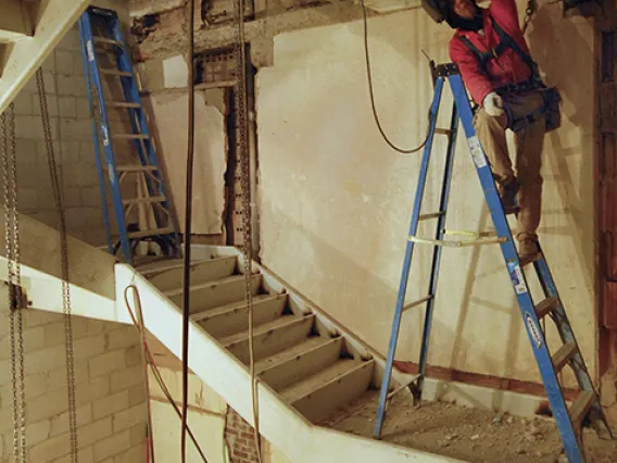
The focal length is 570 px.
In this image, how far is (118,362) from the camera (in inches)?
192

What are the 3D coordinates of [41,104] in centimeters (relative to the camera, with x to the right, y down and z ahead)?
(-173, -83, 384)

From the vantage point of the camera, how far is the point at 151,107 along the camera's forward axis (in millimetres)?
4650

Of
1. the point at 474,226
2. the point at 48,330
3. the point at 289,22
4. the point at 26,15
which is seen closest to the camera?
the point at 26,15

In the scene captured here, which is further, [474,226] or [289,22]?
[289,22]

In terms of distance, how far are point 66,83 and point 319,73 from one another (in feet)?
6.92

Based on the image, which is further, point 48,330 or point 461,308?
point 48,330

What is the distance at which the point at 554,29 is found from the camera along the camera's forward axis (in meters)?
2.77

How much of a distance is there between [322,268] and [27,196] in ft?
7.32

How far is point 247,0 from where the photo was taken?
13.0ft

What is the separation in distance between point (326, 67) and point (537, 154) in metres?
1.54

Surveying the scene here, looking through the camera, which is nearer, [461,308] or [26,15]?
[26,15]

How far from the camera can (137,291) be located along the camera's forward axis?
11.6 ft

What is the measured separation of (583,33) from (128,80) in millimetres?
3410

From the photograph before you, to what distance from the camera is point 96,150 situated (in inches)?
169

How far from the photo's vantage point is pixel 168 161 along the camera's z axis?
460cm

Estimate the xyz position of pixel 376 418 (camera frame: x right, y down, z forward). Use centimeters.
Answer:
(36, 99, 306)

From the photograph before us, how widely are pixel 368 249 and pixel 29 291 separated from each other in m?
2.31

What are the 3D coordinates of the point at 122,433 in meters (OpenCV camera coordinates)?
(-1.51, 1.64, 4.91)

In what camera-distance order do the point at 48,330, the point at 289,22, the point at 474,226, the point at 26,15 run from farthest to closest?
the point at 48,330 > the point at 289,22 > the point at 474,226 > the point at 26,15

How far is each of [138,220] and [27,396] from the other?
1.47m

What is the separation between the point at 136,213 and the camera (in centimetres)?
473

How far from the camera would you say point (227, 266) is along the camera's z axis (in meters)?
4.20
